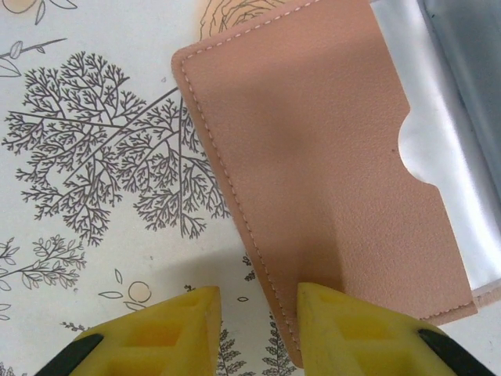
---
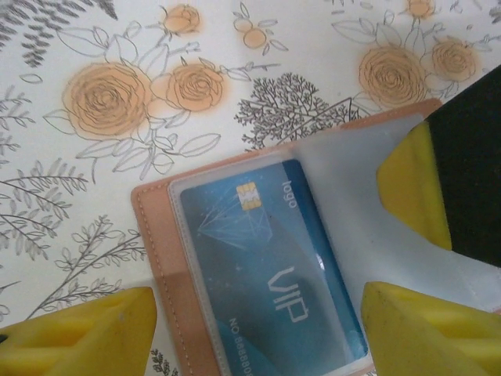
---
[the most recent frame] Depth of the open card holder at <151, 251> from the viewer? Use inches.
5.1 inches
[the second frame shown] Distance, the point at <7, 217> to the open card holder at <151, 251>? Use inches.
2.4 inches
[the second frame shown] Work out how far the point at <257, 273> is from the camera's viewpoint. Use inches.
5.1 inches
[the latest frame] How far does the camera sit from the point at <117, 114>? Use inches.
5.6 inches
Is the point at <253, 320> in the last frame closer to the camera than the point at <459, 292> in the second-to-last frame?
nope
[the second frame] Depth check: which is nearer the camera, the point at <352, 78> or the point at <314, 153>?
the point at <314, 153>
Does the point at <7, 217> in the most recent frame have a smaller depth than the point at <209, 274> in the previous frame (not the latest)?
nope
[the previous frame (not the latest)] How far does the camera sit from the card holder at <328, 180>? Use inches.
3.6 inches
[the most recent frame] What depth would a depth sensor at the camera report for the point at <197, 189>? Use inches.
5.3 inches
